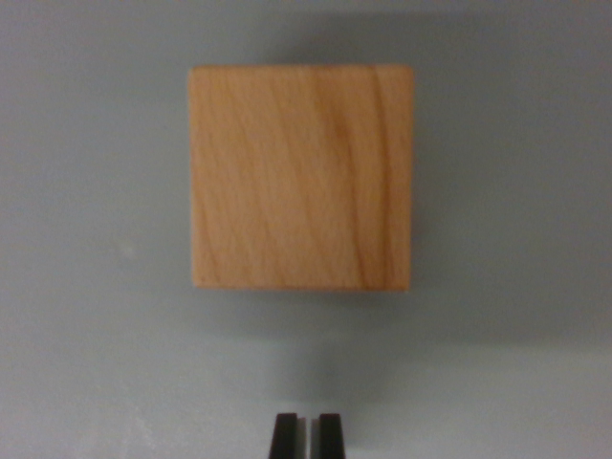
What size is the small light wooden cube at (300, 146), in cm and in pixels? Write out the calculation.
True size ≈ 4.3 cm
Endpoints: (300, 66), (300, 288)
Size in the image = 288 − 66 = 222 px
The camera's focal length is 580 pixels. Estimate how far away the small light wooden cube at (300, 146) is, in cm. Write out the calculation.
Distance = focal length × true size / size in the image = 580 × 4.3 / 222 = 11.2 cm
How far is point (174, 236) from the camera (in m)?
0.160
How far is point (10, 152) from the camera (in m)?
0.159
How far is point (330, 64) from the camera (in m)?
0.155
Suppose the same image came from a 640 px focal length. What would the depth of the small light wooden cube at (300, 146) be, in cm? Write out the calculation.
Distance = focal length × true size / size in the image = 640 × 4.3 / 222 = 12.4 cm
